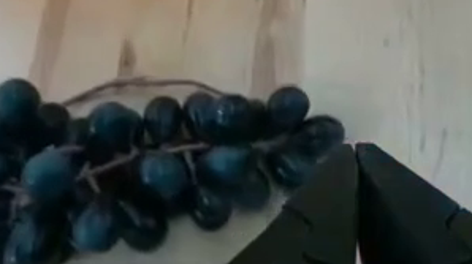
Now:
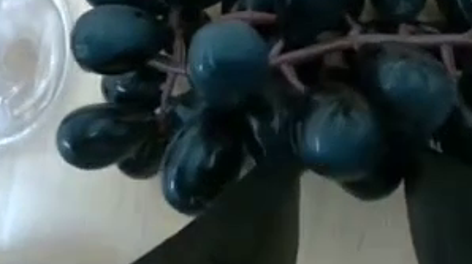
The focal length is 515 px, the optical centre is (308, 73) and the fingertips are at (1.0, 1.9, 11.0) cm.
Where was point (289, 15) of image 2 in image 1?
[89, 146]
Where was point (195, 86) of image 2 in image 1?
[31, 198]
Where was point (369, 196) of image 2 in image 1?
[145, 248]
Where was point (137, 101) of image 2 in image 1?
out of view
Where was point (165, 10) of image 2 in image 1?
[15, 150]
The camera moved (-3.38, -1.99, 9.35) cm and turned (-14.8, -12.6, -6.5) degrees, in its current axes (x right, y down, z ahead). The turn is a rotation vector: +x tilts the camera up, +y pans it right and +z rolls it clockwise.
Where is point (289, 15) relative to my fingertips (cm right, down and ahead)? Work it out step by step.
Same point in image 1: (89, 146)
Lens distortion: small
Without the rotation = (89, 146) rotated by (14.8, 12.6, 6.5) degrees = (214, -6)
Parallax in x = 214 - 289 = -75 px
Pixels from centre = 214 - 308 = -94 px
Depth = (focal length × move right - pixels from centre × move ahead) / parallax = (515 × (-3.38) - (-94) × 9.35) / (-75) = (-1740.7 - (-878.9)) / (-75) = -861.8 / (-75) = 11.5 cm
Right of the camera = (x - centre x) × depth / focal length = (289 - 308) × 11.5 / 515 = -0.4 cm
Down from the camera = (y - centre y) × depth / focal length = (15 - 73) × 11.5 / 515 = -1.3 cm
Offset = (right, down, depth) - fingertips = (-0.4, -1.3, 11.5) - (1.0, 1.9, 11.0) = (-1.4, -3.2, 0.5) cm
Would the fingertips close on that exact spot? no
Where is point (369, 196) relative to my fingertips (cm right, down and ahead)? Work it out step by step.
Same point in image 1: (145, 248)
Lens distortion: small
Without the rotation = (145, 248) rotated by (14.8, 12.6, 6.5) degrees = (259, 93)
Parallax in x = 259 - 369 = -110 px
Pixels from centre = 259 - 308 = -49 px
Depth = (focal length × move right - pixels from centre × move ahead) / parallax = (515 × (-3.38) - (-49) × 9.35) / (-110) = (-1740.7 - (-458.15)) / (-110) = -1282.55 / (-110) = 11.7 cm
Right of the camera = (x - centre x) × depth / focal length = (369 - 308) × 11.7 / 515 = 1.4 cm
Down from the camera = (y - centre y) × depth / focal length = (196 - 73) × 11.7 / 515 = 2.8 cm
Offset = (right, down, depth) - fingertips = (1.4, 2.8, 11.7) - (1.0, 1.9, 11.0) = (0.4, 0.9, 0.7) cm
Would the fingertips close on that exact spot? maybe
